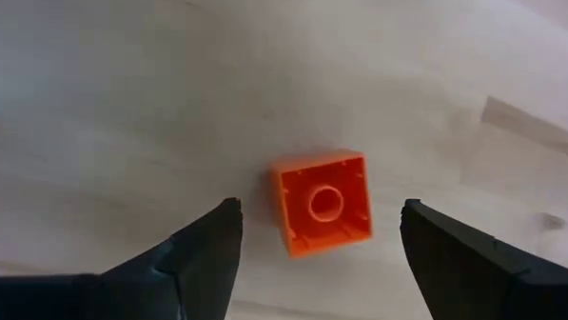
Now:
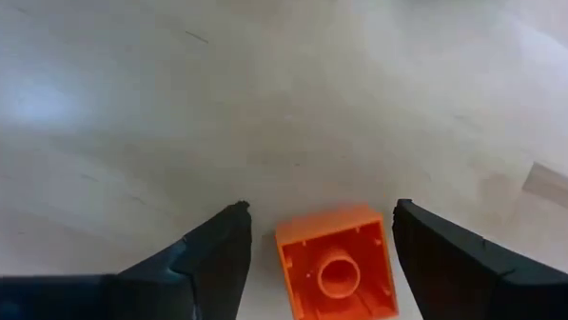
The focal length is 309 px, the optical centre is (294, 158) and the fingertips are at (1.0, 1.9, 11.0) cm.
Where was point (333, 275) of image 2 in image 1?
[322, 203]
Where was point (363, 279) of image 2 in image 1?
[346, 206]
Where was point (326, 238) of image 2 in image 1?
[317, 169]
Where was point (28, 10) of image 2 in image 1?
out of view
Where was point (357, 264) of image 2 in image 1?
[341, 193]
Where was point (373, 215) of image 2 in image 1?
[355, 153]
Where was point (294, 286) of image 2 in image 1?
[289, 210]
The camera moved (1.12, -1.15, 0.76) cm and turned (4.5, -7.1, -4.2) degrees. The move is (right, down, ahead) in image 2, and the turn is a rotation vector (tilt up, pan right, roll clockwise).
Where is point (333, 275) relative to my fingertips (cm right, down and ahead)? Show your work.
In image 1: (322, 203)
Lens distortion: small
With the camera's turn undone = (322, 203) rotated by (-4.5, 7.1, 4.2) degrees = (358, 233)
Parallax in y = 233 - 275 = -42 px
Pixels from centre = 233 - 158 = 75 px
Depth = (focal length * move down - pixels from centre * move ahead) / parallax = (309 * (-1.15) - 75 * 0.76) / (-42) = (-355.35 - 57) / (-42) = -412.35 / (-42) = 9.8 cm
Right of the camera = (x - centre x) * depth / focal length = (333 - 294) * 9.8 / 309 = 1.2 cm
Down from the camera = (y - centre y) * depth / focal length = (275 - 158) * 9.8 / 309 = 3.7 cm
From the fingertips = (right, down, depth) - fingertips = (1.2, 3.7, 9.8) - (1.0, 1.9, 11.0) = (0.2, 1.8, -1.2) cm
If I closed now, would that point be between the fingertips? maybe
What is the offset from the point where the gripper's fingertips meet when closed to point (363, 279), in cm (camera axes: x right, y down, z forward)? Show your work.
In image 1: (346, 206)
Lens distortion: small
With the camera's turn undone = (346, 206) rotated by (-4.5, 7.1, 4.2) degrees = (383, 238)
Parallax in y = 238 - 279 = -41 px
Pixels from centre = 238 - 158 = 80 px
Depth = (focal length * move down - pixels from centre * move ahead) / parallax = (309 * (-1.15) - 80 * 0.76) / (-41) = (-355.35 - 60.8) / (-41) = -416.15 / (-41) = 10.1 cm
Right of the camera = (x - centre x) * depth / focal length = (363 - 294) * 10.1 / 309 = 2.3 cm
Down from the camera = (y - centre y) * depth / focal length = (279 - 158) * 10.1 / 309 = 4.0 cm
From the fingertips = (right, down, depth) - fingertips = (2.3, 4.0, 10.1) - (1.0, 1.9, 11.0) = (1.3, 2.1, -0.9) cm
If I closed now, would that point be between the fingertips? maybe
